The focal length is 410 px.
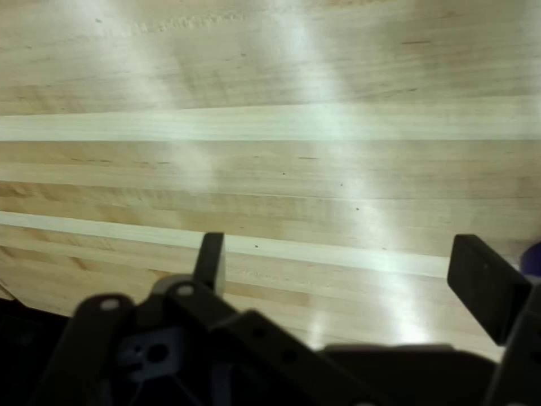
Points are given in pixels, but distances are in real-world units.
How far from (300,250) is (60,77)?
22.7 centimetres

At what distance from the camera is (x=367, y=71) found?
21.9 centimetres

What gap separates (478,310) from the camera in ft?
0.47

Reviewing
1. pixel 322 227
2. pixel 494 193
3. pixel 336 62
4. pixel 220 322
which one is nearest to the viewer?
pixel 220 322

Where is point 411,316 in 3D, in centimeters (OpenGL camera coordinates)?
(12.6, -10.2, -37.4)

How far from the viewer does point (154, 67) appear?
0.853 ft

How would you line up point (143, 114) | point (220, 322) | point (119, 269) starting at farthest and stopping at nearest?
1. point (119, 269)
2. point (143, 114)
3. point (220, 322)

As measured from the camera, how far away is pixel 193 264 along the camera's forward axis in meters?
0.43

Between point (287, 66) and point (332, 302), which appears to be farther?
point (332, 302)

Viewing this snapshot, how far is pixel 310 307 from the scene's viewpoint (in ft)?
1.38

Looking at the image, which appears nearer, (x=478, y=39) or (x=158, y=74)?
(x=478, y=39)

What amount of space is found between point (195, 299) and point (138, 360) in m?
0.02

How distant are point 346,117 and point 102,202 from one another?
0.26 m

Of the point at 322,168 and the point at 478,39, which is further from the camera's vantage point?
the point at 322,168

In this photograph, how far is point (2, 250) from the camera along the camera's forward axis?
58.1 cm

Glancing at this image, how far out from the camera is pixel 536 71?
193 mm

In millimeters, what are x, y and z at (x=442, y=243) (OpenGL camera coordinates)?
(121, -29, -295)

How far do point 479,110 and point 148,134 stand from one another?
21.9cm

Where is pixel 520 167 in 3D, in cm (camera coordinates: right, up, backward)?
(13.8, 2.0, -23.2)

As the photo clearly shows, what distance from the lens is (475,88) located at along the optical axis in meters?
0.21

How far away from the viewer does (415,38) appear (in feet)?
0.65
